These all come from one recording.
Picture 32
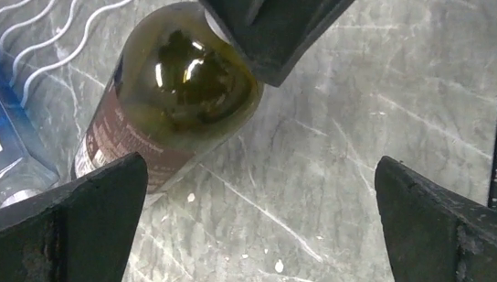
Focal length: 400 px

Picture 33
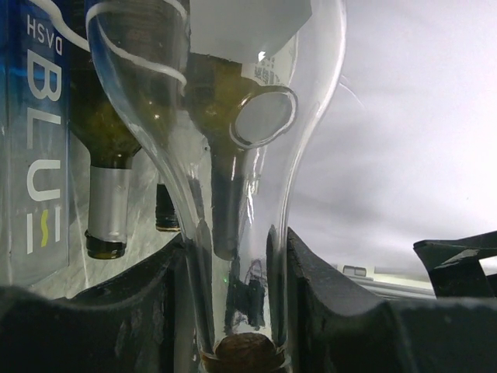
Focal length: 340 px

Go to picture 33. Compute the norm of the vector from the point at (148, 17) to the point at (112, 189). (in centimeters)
17.9 cm
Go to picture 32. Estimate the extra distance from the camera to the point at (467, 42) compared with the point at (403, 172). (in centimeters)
16.7 cm
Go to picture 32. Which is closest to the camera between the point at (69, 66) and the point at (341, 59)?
the point at (341, 59)
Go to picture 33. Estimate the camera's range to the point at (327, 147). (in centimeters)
70.2 cm
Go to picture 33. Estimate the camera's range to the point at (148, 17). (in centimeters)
8.8 cm
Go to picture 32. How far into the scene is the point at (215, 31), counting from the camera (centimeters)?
16.9 cm
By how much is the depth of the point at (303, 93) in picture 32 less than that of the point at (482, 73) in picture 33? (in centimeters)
21.2 cm
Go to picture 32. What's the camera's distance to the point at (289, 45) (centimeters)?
14.5 cm
